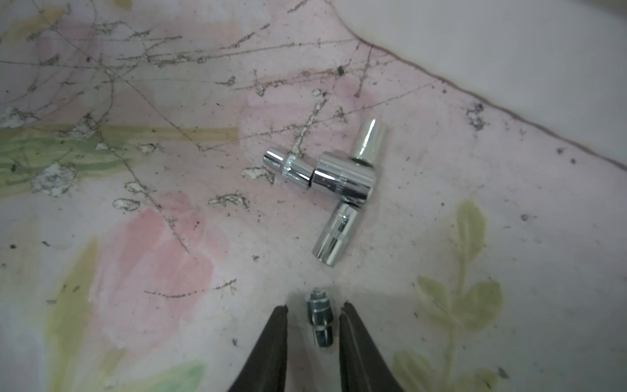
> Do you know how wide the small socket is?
It's about 1.1 cm across.
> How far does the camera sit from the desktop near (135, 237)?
The desktop sits about 11.5 cm away.
